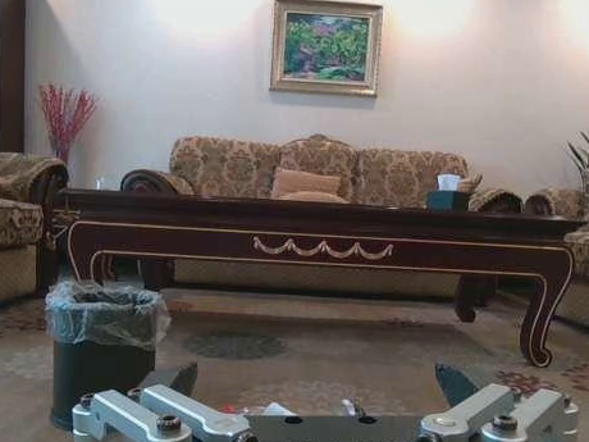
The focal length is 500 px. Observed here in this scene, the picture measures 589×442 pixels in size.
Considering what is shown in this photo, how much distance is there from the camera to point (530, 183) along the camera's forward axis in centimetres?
376.1

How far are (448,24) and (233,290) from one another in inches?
99.46

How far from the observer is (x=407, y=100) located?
12.399ft

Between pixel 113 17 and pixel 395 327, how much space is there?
3.065 metres

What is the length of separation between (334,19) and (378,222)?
2567 millimetres

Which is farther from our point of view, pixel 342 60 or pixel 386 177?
pixel 342 60

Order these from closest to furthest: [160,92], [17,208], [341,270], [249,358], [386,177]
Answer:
[249,358]
[17,208]
[341,270]
[386,177]
[160,92]

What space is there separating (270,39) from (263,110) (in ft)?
1.707

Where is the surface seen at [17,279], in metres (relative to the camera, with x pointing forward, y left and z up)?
(2.107, 1.179, -0.251)

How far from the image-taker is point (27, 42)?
12.245 feet

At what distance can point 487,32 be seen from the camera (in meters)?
3.781

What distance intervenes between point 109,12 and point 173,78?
2.170 ft

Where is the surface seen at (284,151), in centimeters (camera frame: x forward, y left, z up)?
(353.3, 6.7, 47.6)

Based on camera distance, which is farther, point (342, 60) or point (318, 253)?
point (342, 60)

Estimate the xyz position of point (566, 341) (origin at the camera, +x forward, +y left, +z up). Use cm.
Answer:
(206.6, -114.4, -50.6)

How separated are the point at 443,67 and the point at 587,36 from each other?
3.590 feet

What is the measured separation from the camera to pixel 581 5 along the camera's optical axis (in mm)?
3796

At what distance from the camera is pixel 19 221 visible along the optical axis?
6.480 ft

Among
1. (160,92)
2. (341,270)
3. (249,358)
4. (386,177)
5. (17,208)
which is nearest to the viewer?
(249,358)

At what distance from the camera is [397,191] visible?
3426 mm

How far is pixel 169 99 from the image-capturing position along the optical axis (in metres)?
3.755

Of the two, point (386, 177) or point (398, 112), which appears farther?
point (398, 112)

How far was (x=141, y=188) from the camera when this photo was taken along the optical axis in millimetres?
2726
